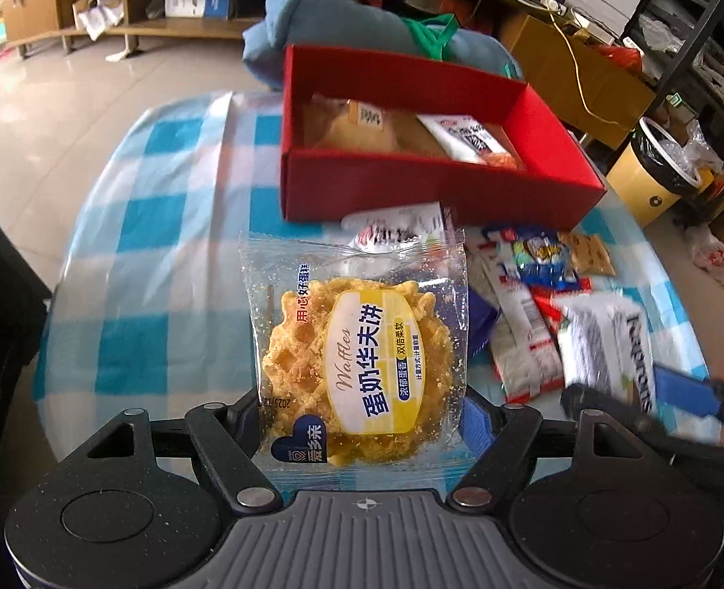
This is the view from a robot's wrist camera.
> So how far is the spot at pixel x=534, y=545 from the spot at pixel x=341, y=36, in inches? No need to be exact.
About 17 inches
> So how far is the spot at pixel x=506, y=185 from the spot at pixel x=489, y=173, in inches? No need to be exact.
About 1 inch
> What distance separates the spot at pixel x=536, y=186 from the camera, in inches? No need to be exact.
About 11 inches
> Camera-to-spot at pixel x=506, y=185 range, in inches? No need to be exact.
About 11 inches
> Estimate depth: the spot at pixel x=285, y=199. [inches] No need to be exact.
About 10 inches
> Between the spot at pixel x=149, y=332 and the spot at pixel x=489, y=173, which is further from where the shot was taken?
The spot at pixel x=489, y=173
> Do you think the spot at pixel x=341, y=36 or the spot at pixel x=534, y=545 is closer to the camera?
The spot at pixel x=534, y=545
